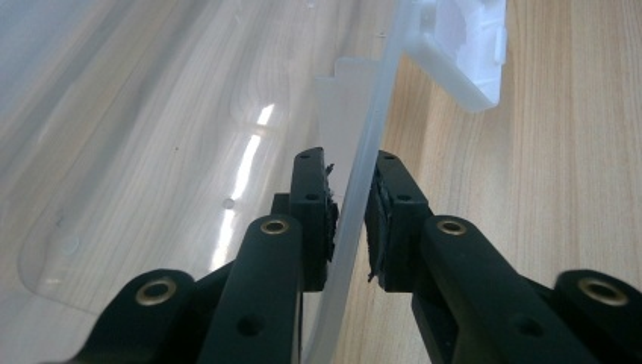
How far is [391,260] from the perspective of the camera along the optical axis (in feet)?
0.271

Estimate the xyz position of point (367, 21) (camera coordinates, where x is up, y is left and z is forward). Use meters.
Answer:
(0.113, -0.034, 0.232)

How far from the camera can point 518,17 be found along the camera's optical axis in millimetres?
223

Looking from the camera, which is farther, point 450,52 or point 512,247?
point 512,247

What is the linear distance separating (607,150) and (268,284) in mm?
208

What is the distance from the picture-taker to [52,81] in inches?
9.07

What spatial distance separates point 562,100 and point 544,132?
27 millimetres

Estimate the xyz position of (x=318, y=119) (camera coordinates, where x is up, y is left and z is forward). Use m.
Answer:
(0.037, 0.000, 0.197)

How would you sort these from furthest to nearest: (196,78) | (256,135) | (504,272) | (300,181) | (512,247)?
(196,78) > (256,135) > (512,247) > (300,181) > (504,272)

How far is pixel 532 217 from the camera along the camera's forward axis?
166 millimetres

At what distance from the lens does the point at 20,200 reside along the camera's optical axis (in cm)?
19.2

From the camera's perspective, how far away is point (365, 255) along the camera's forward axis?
16.5 cm

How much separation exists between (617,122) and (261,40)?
22.6cm

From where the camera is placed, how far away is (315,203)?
3.28 inches

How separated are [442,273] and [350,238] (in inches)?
1.09

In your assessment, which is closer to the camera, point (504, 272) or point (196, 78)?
point (504, 272)

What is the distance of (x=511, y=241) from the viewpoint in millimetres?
162

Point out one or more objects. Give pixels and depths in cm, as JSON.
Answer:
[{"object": "box", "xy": [362, 197], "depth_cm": 9.1}]
